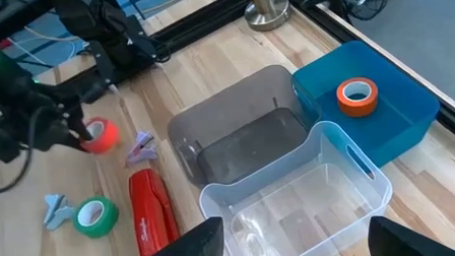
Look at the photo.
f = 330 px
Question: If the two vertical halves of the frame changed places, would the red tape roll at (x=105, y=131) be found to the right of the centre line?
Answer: Yes.

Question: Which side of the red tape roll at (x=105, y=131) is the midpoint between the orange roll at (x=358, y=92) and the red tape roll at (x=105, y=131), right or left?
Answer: Right.

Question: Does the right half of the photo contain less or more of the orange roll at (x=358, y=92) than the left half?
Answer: More.

